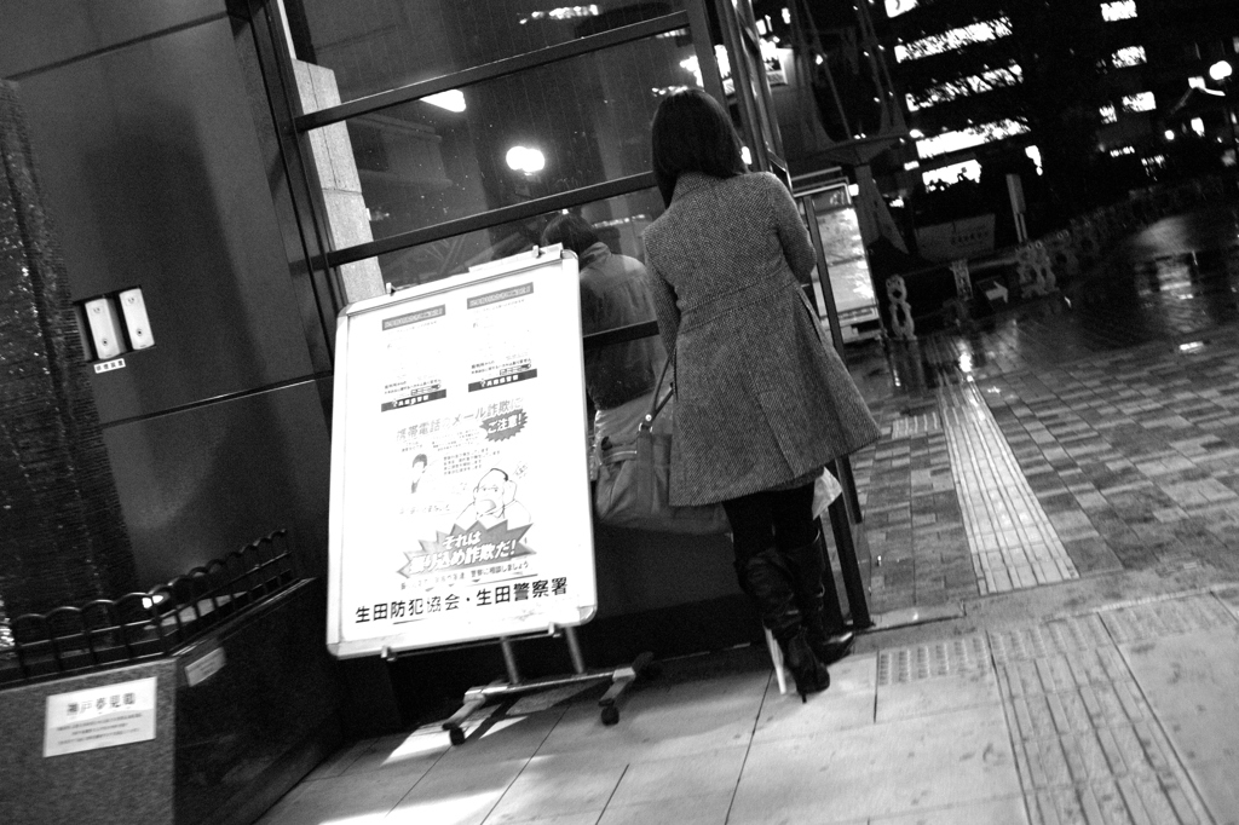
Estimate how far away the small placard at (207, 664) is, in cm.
361.4
